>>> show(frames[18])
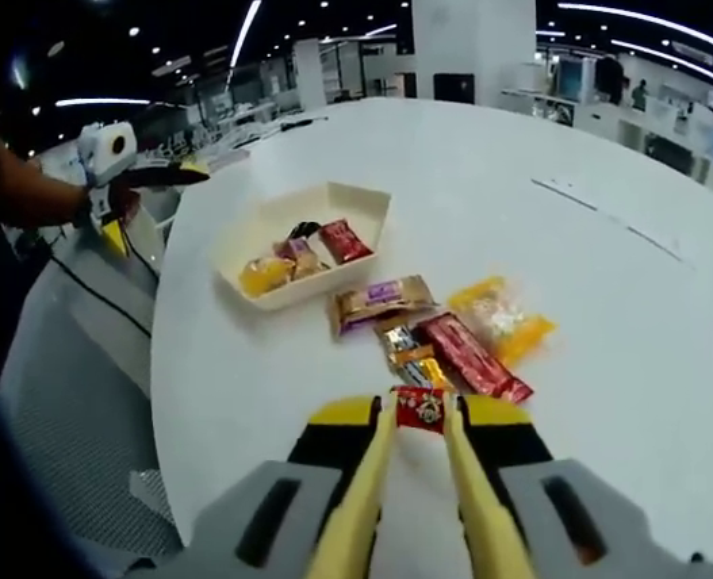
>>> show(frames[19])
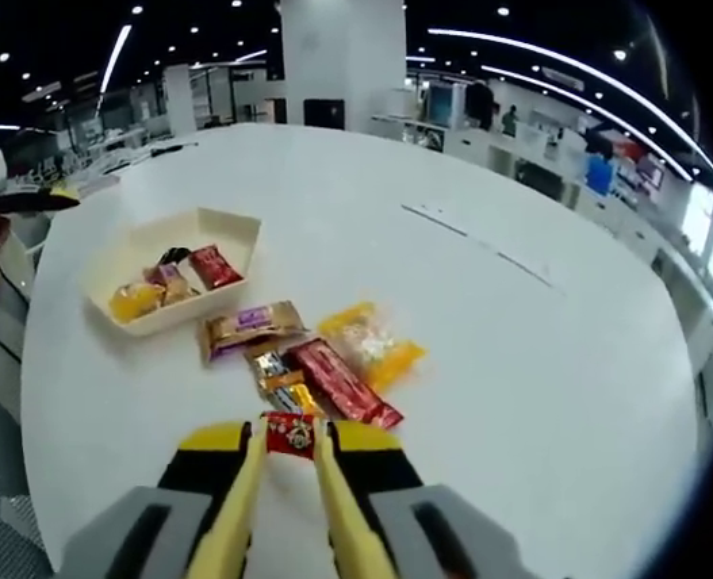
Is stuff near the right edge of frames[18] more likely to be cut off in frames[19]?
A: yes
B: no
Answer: B: no
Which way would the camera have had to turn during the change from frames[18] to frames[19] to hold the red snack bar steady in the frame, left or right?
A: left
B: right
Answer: A: left
